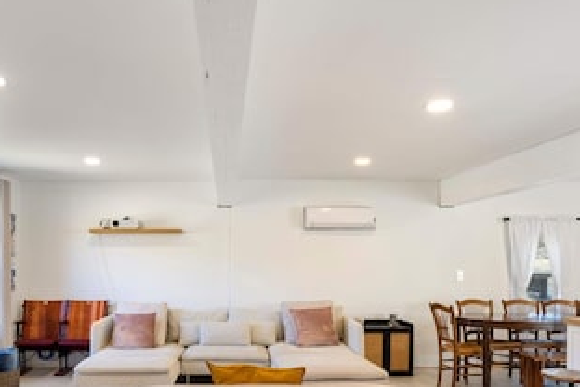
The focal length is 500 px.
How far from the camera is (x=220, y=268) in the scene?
6.27 metres

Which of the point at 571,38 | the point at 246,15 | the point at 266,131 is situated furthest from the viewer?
the point at 266,131

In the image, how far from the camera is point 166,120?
3.61 metres

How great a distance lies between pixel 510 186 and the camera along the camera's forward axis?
5185mm

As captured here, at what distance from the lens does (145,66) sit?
104 inches

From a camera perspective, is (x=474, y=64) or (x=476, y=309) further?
(x=476, y=309)

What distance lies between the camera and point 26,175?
5729 millimetres

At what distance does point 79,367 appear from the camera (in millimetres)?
4402

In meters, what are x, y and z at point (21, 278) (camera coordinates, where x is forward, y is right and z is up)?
(5.91, -3.43, -1.07)

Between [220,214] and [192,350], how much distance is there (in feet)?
6.14

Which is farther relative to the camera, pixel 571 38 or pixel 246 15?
pixel 571 38

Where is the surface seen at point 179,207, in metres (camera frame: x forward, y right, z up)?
(6.33, -1.44, -0.20)

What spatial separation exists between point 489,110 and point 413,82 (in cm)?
88

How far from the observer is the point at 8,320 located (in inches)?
210

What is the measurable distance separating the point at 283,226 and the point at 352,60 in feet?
12.9

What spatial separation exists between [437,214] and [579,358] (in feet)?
10.7

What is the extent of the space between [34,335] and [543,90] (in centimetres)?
561

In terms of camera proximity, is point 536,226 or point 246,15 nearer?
point 246,15

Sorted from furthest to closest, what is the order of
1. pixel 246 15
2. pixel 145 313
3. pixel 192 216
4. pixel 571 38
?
pixel 192 216 → pixel 145 313 → pixel 571 38 → pixel 246 15

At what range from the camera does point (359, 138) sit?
443cm

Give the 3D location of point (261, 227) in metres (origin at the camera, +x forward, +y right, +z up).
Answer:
(6.42, -0.40, -0.47)

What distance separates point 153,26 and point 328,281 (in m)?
4.71

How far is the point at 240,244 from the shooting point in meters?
6.36
